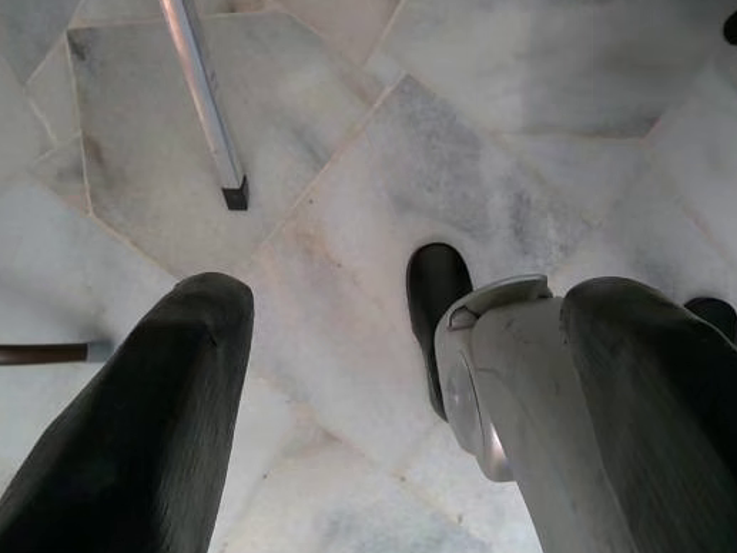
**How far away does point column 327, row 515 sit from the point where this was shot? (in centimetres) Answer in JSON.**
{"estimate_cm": 63.7}

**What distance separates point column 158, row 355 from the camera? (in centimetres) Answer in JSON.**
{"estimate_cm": 7.0}

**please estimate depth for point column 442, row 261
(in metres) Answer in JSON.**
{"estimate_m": 0.605}

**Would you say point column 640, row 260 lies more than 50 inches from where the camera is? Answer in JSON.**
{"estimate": false}

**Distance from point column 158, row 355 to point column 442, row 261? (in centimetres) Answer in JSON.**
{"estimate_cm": 54.5}

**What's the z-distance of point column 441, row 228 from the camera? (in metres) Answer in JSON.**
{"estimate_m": 0.618}

